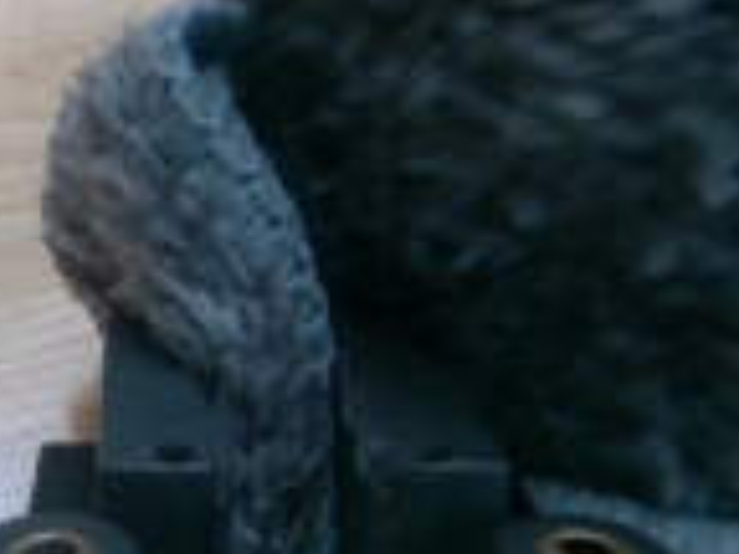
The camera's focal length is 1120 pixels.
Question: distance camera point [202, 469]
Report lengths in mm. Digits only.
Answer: 83

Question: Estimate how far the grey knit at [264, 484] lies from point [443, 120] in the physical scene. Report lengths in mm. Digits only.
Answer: 34

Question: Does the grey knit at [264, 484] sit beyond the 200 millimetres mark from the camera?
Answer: Nope.

